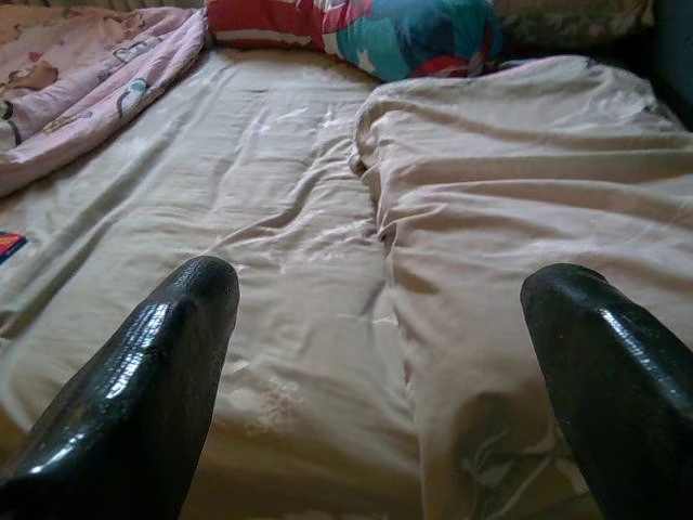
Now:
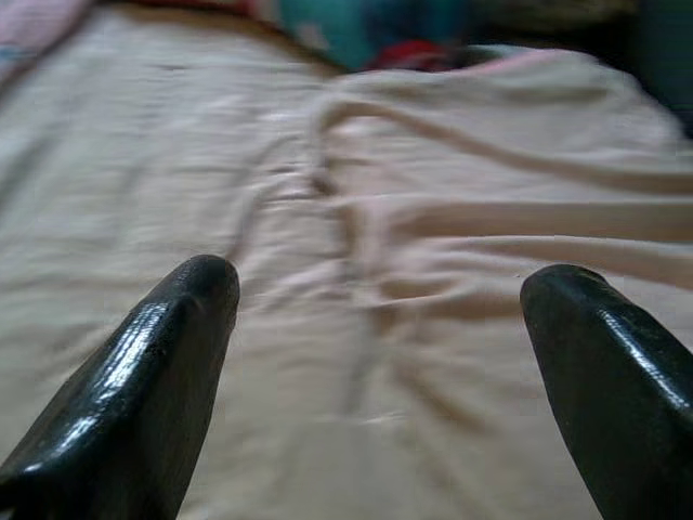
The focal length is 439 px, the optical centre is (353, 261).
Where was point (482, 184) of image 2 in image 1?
[474, 152]
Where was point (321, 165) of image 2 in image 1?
[360, 151]
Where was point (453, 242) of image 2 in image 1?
[441, 187]
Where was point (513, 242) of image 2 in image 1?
[486, 185]
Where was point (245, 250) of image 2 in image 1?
[298, 212]
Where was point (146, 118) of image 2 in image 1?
[235, 127]
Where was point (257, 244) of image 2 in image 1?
[308, 208]
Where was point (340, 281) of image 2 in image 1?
[366, 233]
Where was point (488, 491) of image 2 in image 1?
[432, 325]
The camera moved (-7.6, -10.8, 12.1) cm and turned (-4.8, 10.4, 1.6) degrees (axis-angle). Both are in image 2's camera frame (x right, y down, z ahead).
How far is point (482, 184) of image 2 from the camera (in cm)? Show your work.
In image 1: (474, 152)
Lens distortion: small
With the camera's turn undone = (474, 152) rotated by (4.8, -10.4, -1.6) degrees = (390, 114)
Shift in x = 390 - 482 = -92 px
Pixels from centre = 390 - 353 = 37 px
Depth = (focal length * move right - pixels from centre * move ahead) / shift = (439 * (-7.6) - 37 * 12.1) / (-92) = (-3336.4 - 447.7) / (-92) = -3784.1 / (-92) = 41.1 cm
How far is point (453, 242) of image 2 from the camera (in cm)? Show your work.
In image 1: (441, 187)
Lens distortion: small
With the camera's turn undone = (441, 187) rotated by (4.8, -10.4, -1.6) degrees = (358, 149)
Shift in x = 358 - 453 = -95 px
Pixels from centre = 358 - 353 = 5 px
Depth = (focal length * move right - pixels from centre * move ahead) / shift = (439 * (-7.6) - 5 * 12.1) / (-95) = (-3336.4 - 60.5) / (-95) = -3396.9 / (-95) = 35.8 cm
